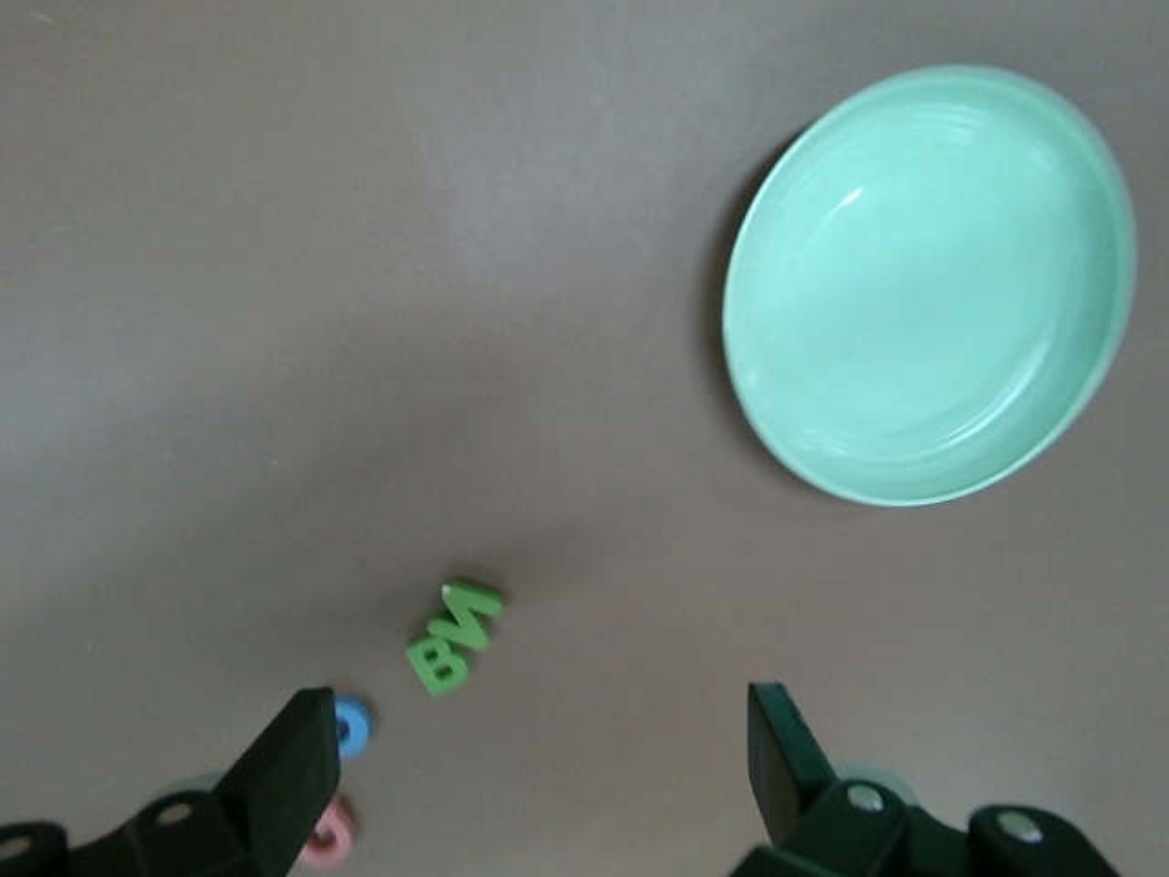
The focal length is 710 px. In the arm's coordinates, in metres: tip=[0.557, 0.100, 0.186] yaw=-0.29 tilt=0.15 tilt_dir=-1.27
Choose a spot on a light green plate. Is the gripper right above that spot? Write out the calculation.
Light green plate: pixel (928, 285)
Going straight down, the gripper lands at: (529, 470)
Error right in the image: about 0.199 m
Error up in the image: about 0.086 m
Image right, in the arm's axes = (cos(yaw), sin(yaw)) = (cos(-0.29), sin(-0.29)) = (0.958, -0.286)
Image up, in the arm's axes = (-sin(yaw), cos(yaw)) = (0.286, 0.958)
Move = error right * image right + error up * image up = 0.199 * (0.958, -0.286) + 0.086 * (0.286, 0.958) = (0.215, 0.025) m
New position = tip + move = (0.557, 0.100) + (0.215, 0.025) = (0.772, 0.125) m
Length of the move = sqrt(0.215^2 + 0.025^2) = 0.216 m
Lined up (within 0.02 m)? 0.216 >= 0.02, so no
